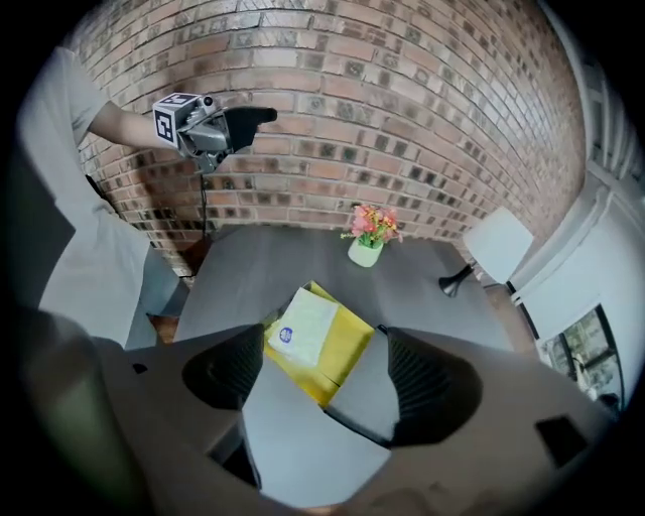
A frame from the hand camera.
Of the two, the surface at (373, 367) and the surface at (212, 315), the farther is the surface at (212, 315).
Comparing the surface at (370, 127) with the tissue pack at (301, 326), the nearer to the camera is the tissue pack at (301, 326).
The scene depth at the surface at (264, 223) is 22.9 inches.
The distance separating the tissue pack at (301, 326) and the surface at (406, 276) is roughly 17.3 inches.
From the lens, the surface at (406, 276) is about 20.8 inches away.
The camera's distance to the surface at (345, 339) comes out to 13.4 inches.
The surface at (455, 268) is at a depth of 24.5 inches.
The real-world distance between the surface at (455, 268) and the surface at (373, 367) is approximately 26.9 inches.
